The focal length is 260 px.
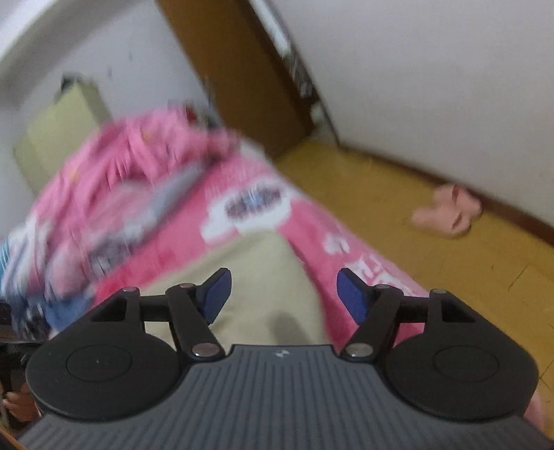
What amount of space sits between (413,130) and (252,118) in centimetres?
159.0

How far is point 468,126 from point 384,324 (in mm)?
944

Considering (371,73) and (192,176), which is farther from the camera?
(371,73)

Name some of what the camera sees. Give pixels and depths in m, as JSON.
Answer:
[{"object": "pink bed cover", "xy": [312, 221], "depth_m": 0.380}, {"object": "floor", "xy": [399, 207], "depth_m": 1.037}]

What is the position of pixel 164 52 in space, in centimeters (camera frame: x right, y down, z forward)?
(-114.2, -170.8, 200.8)

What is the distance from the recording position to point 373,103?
3.805ft

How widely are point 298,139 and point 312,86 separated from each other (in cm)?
84.3

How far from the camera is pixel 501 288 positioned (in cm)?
53.4

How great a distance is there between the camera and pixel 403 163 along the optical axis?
1212mm

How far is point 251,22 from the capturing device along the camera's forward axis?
199.0 cm

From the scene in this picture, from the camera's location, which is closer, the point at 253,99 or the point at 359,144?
the point at 359,144

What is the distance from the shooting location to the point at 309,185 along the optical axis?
160.9cm

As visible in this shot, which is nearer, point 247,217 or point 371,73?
point 247,217

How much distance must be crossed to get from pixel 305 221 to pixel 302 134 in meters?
2.40

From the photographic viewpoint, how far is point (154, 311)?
0.08 meters

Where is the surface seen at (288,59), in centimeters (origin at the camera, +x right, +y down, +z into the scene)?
(11.7, -177.9, 241.0)

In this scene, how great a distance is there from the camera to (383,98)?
106.5 cm

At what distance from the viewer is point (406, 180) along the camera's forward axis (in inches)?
45.48
